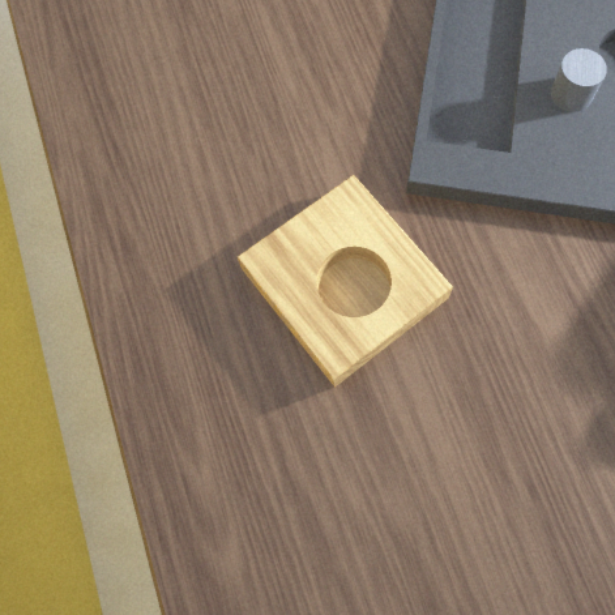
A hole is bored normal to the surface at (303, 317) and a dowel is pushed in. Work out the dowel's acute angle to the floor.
90°.
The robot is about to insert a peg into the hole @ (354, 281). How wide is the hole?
3 cm.
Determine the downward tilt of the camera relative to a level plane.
72°.
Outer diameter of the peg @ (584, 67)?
2 cm.
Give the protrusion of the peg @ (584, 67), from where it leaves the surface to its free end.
2 cm.
